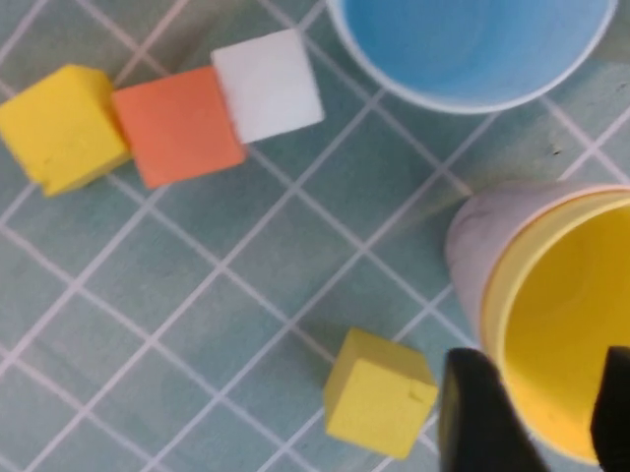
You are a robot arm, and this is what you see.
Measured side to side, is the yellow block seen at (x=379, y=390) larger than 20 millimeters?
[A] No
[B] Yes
B
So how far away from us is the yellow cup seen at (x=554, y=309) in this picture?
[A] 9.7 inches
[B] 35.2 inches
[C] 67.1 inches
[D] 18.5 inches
A
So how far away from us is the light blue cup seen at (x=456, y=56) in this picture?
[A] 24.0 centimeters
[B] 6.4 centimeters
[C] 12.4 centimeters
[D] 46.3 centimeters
A
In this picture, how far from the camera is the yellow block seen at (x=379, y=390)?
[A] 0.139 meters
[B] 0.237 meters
B
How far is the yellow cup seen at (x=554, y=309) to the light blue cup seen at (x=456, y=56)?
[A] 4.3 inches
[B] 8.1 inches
A
